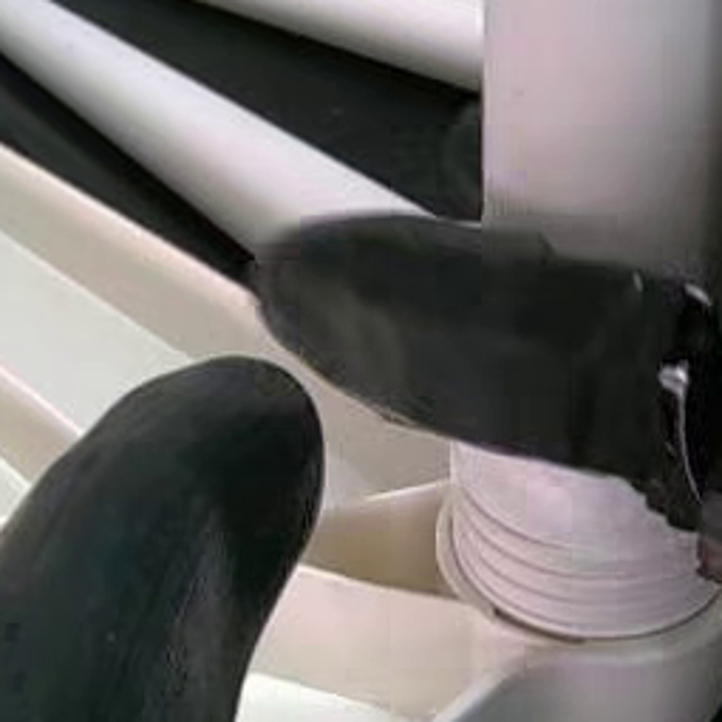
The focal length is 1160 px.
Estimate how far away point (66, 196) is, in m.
0.262
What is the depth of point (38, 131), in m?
0.346
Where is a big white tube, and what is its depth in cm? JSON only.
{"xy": [239, 168], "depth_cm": 26.9}
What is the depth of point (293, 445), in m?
0.095
